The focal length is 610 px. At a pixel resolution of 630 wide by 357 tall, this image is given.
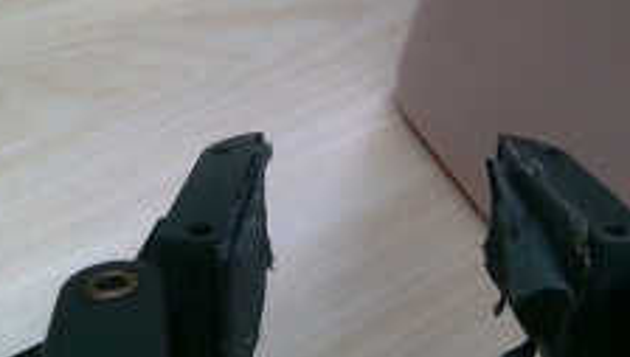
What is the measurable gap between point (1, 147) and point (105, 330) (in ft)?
0.43

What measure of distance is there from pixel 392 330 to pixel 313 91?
0.272ft

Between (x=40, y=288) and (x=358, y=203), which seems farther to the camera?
(x=358, y=203)

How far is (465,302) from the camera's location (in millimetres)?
168

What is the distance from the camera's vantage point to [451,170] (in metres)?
0.18

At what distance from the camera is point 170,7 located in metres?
0.21

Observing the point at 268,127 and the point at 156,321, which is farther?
the point at 268,127

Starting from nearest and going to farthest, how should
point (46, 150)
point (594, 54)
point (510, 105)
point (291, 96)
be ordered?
1. point (594, 54)
2. point (510, 105)
3. point (46, 150)
4. point (291, 96)

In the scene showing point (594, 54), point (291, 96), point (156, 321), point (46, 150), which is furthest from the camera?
point (291, 96)

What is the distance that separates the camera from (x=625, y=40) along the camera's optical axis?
0.12 meters

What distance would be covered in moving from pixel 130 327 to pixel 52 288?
102 mm

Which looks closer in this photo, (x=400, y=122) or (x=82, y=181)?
(x=82, y=181)

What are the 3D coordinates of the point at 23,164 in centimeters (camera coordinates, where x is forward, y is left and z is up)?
(17.2, 8.2, 0.4)

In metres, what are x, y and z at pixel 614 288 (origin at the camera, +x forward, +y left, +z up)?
(0.074, -0.037, -0.013)

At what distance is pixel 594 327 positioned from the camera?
0.07 meters

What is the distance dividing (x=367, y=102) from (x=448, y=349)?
0.276ft

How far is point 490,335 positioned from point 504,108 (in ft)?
0.20

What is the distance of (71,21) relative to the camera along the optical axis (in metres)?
0.20

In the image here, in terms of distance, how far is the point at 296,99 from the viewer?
0.653 ft

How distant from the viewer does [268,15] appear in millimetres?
219

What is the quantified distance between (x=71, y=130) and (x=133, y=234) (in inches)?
1.59

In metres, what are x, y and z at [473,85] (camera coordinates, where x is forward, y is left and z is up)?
(0.160, -0.042, 0.025)

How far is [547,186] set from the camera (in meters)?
0.09
